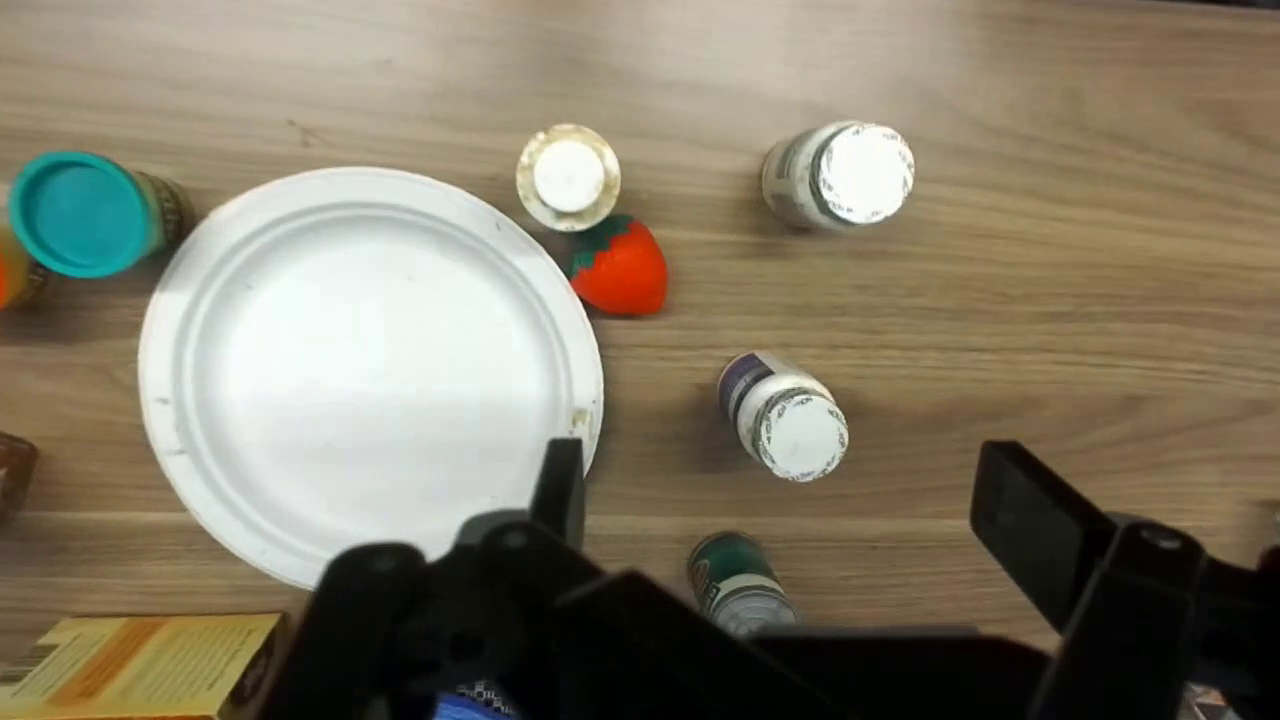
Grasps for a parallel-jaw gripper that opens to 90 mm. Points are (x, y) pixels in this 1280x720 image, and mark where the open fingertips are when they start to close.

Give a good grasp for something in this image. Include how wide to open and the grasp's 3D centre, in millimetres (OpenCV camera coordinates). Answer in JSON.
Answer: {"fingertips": [[495, 194], [643, 167]], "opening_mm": 61, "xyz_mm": [-30, -75, 299]}

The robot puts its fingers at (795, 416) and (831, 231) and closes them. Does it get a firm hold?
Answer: No

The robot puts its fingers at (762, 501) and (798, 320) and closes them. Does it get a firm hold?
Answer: Yes

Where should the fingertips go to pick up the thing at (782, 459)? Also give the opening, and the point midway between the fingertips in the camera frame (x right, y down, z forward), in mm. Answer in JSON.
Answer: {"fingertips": [[728, 463], [832, 364]], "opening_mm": 66, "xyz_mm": [63, 23, 342]}

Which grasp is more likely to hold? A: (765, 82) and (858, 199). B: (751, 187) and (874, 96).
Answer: B

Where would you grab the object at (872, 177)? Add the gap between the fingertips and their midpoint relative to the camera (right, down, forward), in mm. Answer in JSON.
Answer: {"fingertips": [[831, 98], [839, 249]], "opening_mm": 65, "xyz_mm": [84, -83, 321]}

